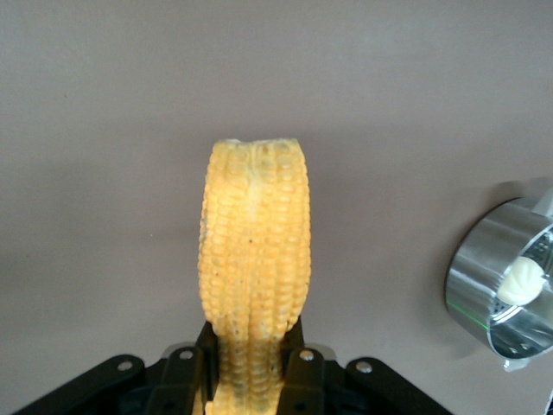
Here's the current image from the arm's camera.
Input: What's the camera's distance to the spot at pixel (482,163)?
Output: About 45.6 cm from the camera.
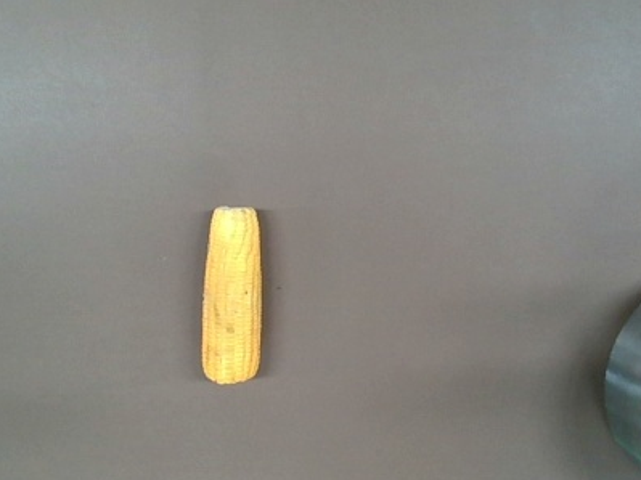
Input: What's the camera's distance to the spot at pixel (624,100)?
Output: About 55.1 cm from the camera.
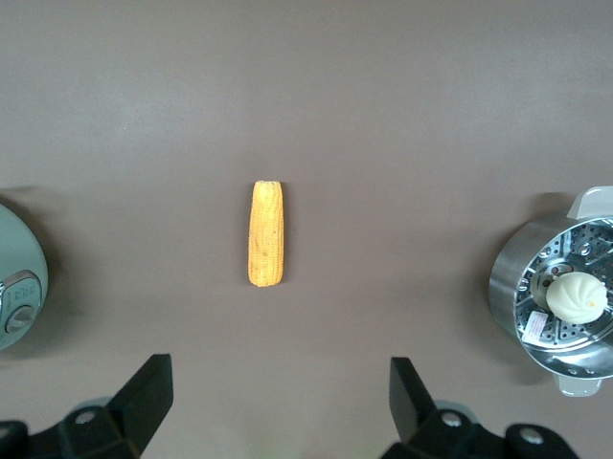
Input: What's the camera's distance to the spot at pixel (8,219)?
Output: About 52.6 cm from the camera.
